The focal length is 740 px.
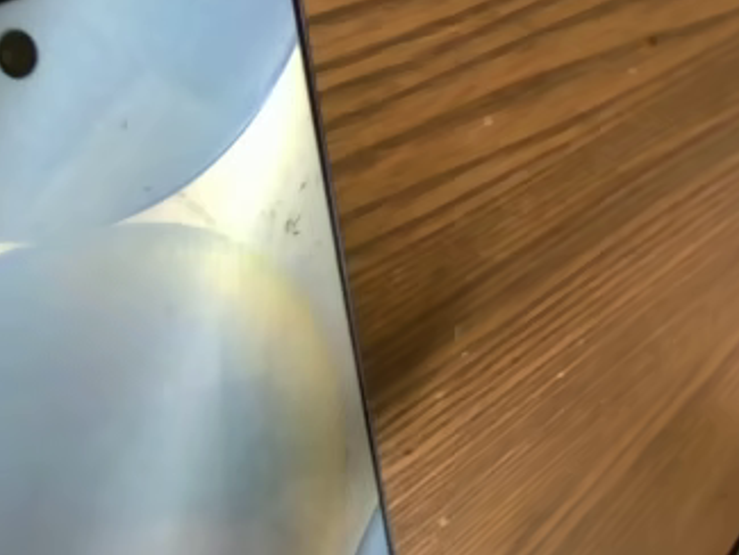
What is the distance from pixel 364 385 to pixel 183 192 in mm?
53

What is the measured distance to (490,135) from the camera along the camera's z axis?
0.122m

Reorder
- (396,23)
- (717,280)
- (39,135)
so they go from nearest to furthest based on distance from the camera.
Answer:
1. (39,135)
2. (396,23)
3. (717,280)

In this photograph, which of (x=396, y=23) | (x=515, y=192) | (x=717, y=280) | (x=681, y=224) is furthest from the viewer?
(x=717, y=280)

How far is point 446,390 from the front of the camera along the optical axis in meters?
0.146

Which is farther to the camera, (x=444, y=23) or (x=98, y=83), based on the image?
(x=444, y=23)

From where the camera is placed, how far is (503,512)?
0.600 feet

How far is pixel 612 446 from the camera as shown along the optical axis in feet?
0.691

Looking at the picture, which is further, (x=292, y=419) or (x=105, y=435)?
(x=292, y=419)

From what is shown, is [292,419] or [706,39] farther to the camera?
[706,39]

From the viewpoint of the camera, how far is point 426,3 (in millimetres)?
102

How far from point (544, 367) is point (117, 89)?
0.116 m

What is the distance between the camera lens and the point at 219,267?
3.82 inches

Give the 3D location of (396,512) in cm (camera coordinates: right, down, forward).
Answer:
(0.6, 4.7, 15.3)

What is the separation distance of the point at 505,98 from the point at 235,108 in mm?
50

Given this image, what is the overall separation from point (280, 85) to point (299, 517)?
0.072m

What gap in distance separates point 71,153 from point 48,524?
0.044 metres

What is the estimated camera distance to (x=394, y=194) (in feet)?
0.376

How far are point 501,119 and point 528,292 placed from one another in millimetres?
42

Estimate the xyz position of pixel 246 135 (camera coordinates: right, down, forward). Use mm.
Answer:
(-15, -18, 92)

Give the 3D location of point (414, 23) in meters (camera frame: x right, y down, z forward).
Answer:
(0.007, -0.036, 0.103)

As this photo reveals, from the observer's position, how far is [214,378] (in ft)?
0.339

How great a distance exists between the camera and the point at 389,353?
13.0 centimetres
